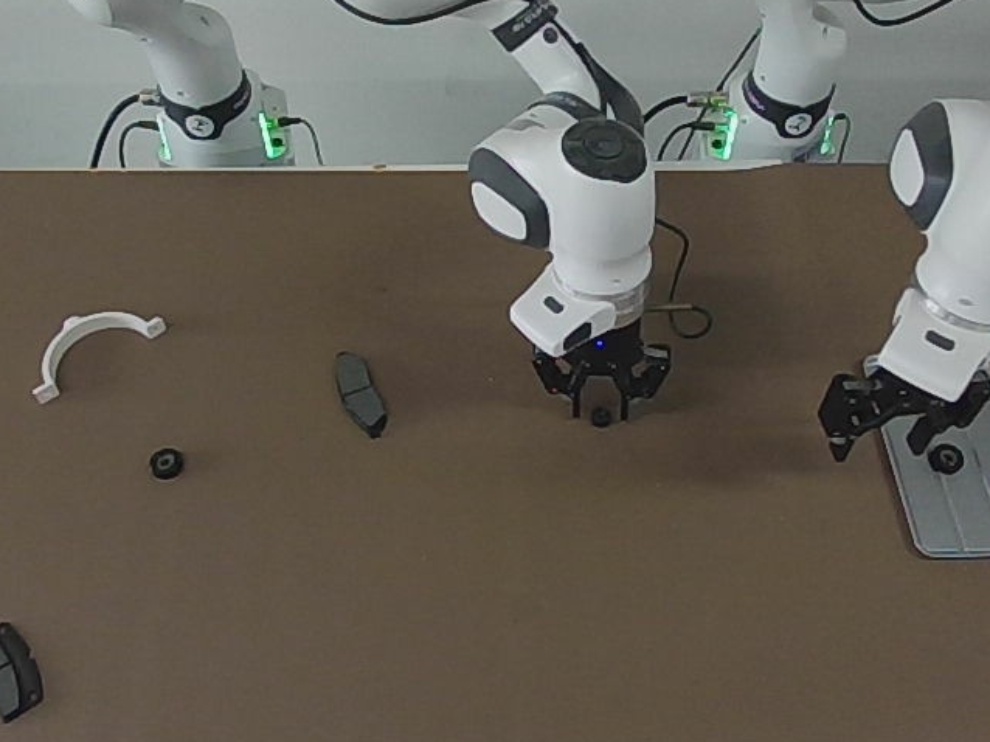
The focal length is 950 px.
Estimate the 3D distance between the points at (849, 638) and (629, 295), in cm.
38.3
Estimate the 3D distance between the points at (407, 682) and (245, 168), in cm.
80.8
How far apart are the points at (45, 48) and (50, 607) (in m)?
1.304
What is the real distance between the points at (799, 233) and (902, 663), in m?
0.526
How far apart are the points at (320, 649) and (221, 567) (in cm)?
13.2
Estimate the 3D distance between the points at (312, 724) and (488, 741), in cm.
15.4
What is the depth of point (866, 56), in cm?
191.9
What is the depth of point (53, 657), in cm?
86.2
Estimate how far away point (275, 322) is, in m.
1.094
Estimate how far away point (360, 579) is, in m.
0.912
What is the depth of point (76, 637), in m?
0.873
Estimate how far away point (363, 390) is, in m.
1.026
